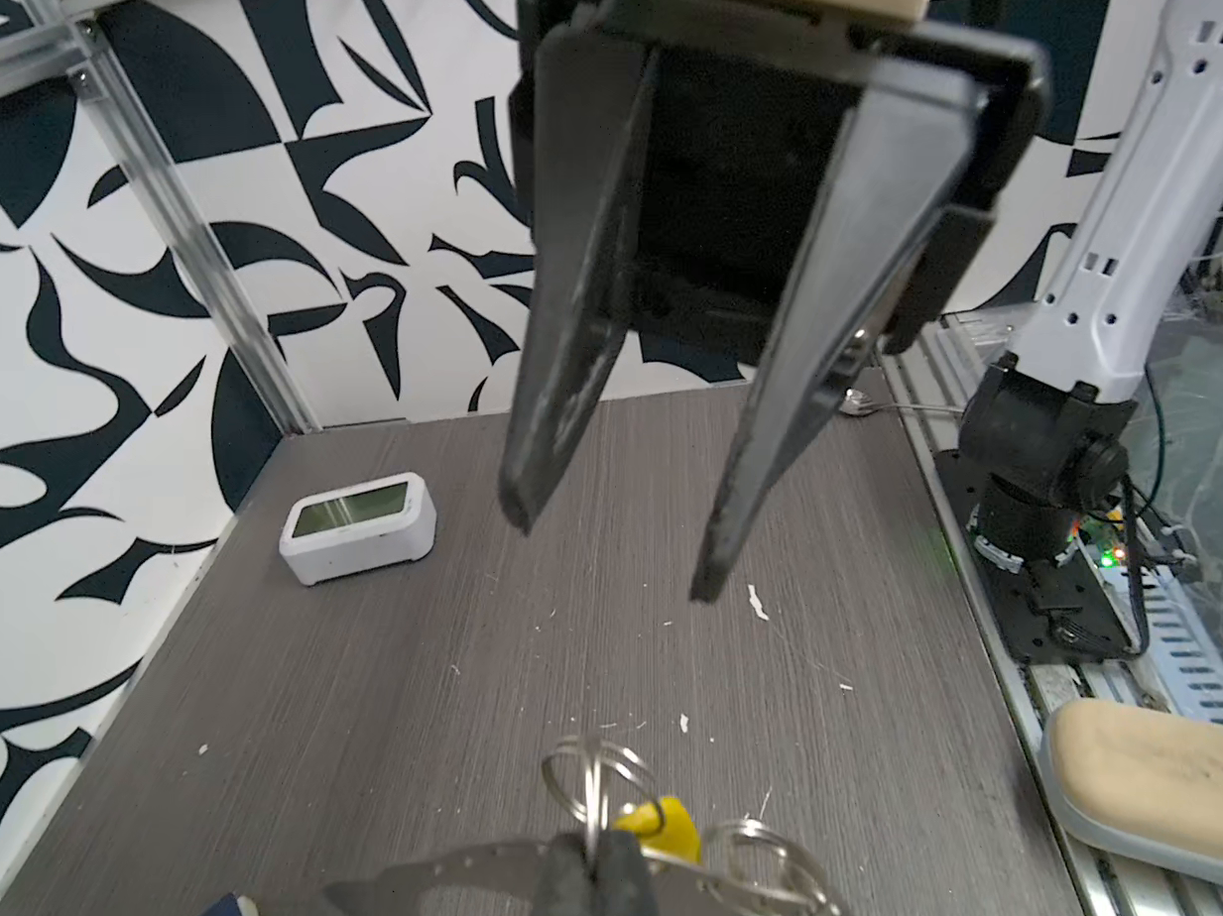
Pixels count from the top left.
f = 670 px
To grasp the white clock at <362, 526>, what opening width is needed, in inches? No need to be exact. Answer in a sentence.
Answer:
I'd say 3 inches.
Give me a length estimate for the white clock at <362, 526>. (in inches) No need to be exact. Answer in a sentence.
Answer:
I'd put the white clock at <362, 526> at 6 inches.
